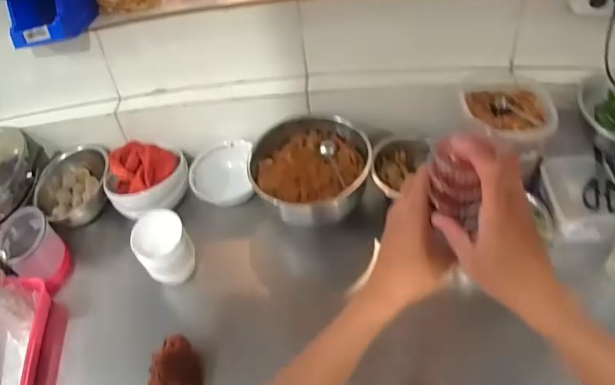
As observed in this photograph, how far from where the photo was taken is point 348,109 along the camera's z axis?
0.881m

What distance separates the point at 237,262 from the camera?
2.860 ft

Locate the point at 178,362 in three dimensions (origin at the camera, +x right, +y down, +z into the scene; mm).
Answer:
(-208, 255, 691)

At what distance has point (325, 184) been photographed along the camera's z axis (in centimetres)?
82.5

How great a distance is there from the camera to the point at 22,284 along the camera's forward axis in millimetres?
805

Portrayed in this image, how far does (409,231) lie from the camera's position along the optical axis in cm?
44.0

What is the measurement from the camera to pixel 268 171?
847mm

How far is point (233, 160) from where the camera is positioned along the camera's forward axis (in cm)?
95.4

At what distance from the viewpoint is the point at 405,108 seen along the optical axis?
84.7 cm

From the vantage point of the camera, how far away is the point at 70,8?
77.0cm
